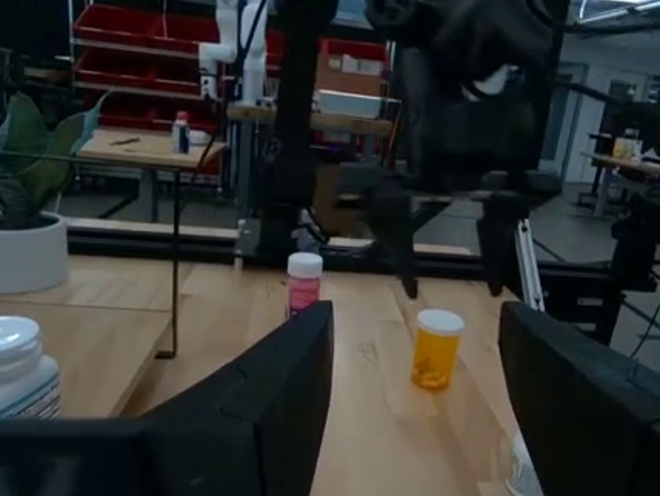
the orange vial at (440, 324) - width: 4.0 centimeters
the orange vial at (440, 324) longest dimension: 7.5 centimeters
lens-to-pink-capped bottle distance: 56.0 centimeters
